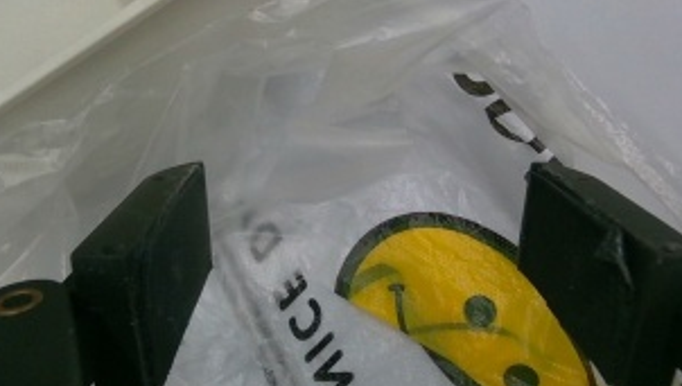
[request] Which is farther out, the surface at (477, 287) or the surface at (251, 41)?
[reply] surface at (477, 287)
[request] Give the depth of the surface at (531, 299) relative to the camera. Measure in centimetres.
[reply] 18.3
[request] How far into the scene is the surface at (396, 199), counting from the camera, in centimetres?
[reply] 20.1
[request] Depth order question: does the surface at (64, 145) come after the surface at (606, 247) going away from the camera? Yes or no?
[reply] Yes.
[request] Estimate the distance from the camera to the surface at (199, 339). Measure in centimetres.
[reply] 19.9
